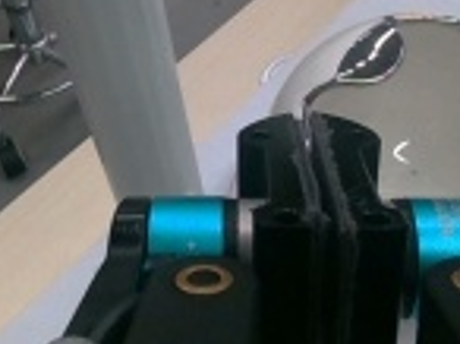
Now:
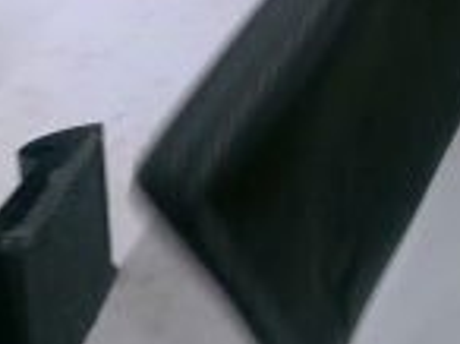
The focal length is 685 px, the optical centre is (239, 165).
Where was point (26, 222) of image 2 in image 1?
on the gripper
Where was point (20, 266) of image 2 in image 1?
on the gripper
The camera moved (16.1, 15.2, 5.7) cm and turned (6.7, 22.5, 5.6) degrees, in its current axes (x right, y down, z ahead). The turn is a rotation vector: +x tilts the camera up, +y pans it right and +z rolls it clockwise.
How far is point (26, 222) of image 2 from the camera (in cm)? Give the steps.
Same point in image 1: it moves with the camera, so can't triangulate
Depth by eye ≈ 8.2 cm
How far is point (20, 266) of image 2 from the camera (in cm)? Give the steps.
Same point in image 1: it moves with the camera, so can't triangulate
Depth by eye ≈ 7.7 cm
